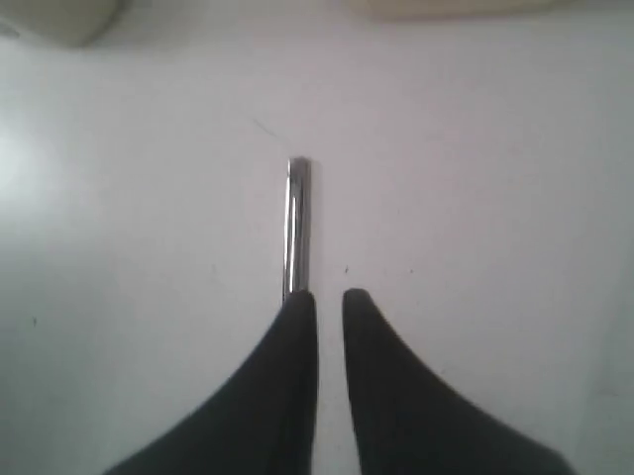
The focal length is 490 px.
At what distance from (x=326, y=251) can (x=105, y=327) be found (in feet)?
0.502

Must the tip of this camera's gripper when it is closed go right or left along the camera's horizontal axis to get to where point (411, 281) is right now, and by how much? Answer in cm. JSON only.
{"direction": "right", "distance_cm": 4.9}

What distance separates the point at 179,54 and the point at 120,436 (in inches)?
10.22

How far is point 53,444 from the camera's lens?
0.297 metres

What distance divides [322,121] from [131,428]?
0.690ft

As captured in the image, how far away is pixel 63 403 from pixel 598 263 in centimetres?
30.8

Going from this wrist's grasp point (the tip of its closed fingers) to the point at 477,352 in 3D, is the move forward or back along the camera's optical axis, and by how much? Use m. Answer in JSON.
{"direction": "forward", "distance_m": 0.106}

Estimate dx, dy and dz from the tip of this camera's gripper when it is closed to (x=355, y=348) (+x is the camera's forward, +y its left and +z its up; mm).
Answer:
(-22, -8, 5)

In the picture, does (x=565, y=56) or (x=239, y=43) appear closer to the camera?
(x=565, y=56)

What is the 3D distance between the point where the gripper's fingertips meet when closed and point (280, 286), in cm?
15.2

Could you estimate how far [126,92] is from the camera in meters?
0.370

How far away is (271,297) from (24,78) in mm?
315

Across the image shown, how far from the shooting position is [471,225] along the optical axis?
244 mm

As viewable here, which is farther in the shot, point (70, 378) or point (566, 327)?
point (70, 378)

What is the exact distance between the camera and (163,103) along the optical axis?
35.2cm

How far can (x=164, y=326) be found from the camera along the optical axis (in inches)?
11.54

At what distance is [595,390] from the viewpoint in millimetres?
206

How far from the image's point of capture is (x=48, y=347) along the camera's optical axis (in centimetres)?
32.1

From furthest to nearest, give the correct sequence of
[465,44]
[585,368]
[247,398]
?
[465,44] → [585,368] → [247,398]

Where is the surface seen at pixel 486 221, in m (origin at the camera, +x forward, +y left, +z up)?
(0.242, -0.085, -0.003)

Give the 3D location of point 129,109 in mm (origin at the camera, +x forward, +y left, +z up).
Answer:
(363, 138, 79)

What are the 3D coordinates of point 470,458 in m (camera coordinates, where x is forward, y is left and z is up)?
(0.061, -0.019, -0.030)

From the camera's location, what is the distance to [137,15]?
1.290ft

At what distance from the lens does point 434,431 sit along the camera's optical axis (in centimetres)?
6.9

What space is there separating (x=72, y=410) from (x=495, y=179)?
10.99 inches

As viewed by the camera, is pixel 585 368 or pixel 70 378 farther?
pixel 70 378

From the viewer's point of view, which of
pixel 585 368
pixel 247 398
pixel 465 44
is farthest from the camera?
pixel 465 44
